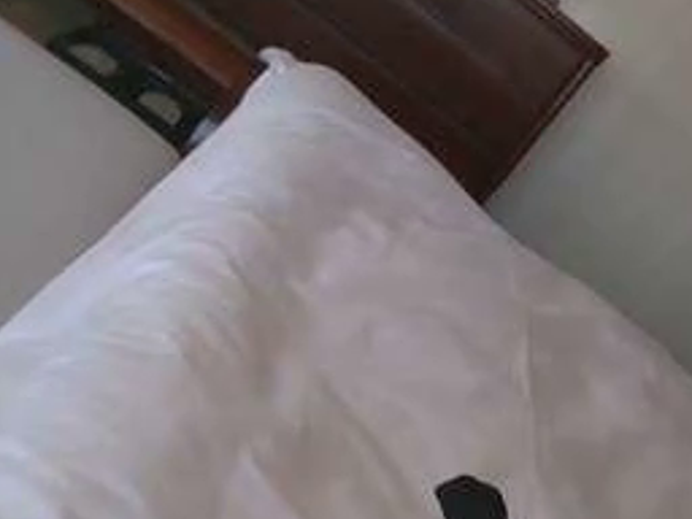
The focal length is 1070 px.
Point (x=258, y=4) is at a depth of 2.93 m.
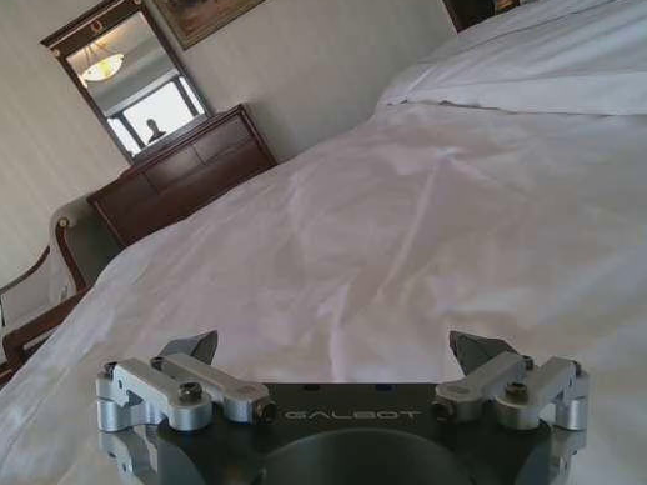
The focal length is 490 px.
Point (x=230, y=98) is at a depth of 3.42 m.
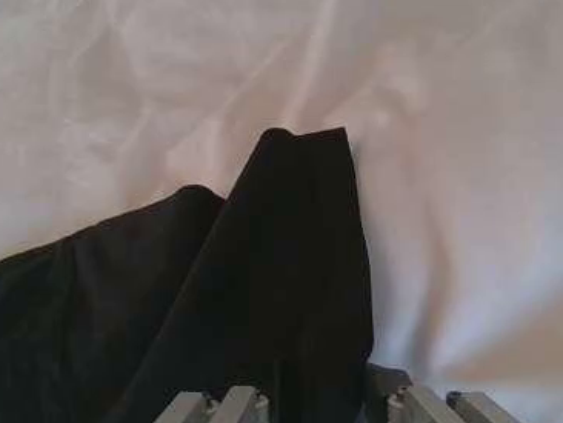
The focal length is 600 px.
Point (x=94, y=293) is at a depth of 0.30 m.
